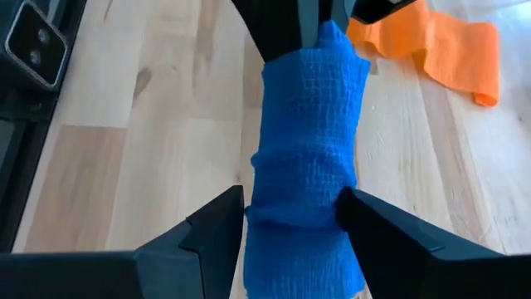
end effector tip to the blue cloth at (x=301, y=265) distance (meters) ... 0.027
